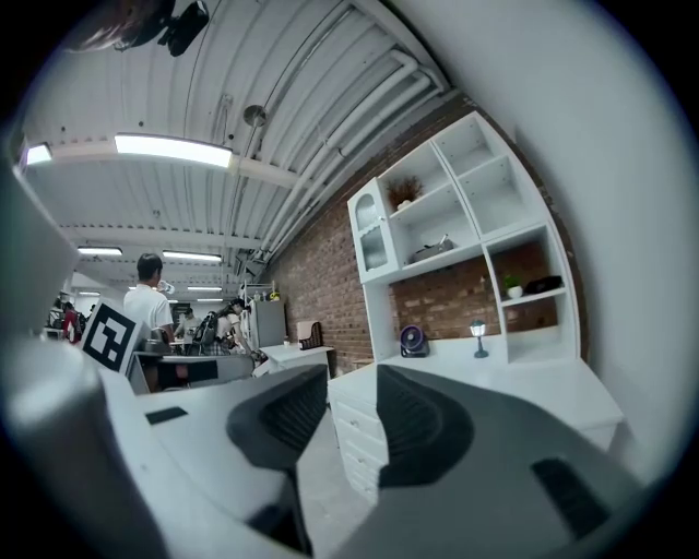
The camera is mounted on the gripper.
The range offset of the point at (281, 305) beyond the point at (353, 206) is 1.72 m.
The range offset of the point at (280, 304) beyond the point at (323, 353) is 1.18 m.
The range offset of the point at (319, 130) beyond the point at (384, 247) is 0.40 m.
